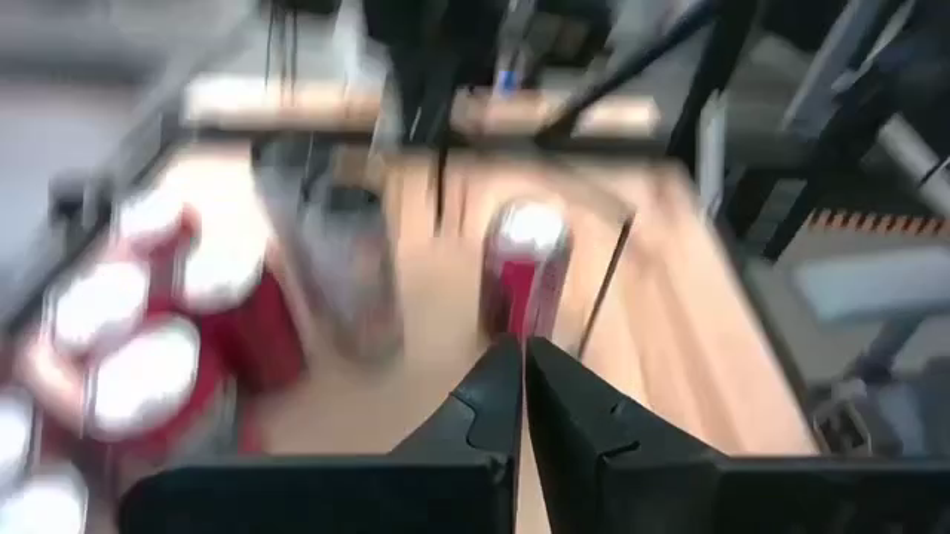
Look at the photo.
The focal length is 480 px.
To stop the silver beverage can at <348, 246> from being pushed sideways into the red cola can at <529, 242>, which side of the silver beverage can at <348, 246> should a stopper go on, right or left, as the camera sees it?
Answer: right
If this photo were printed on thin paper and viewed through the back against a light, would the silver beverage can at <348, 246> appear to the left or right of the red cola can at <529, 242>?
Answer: right
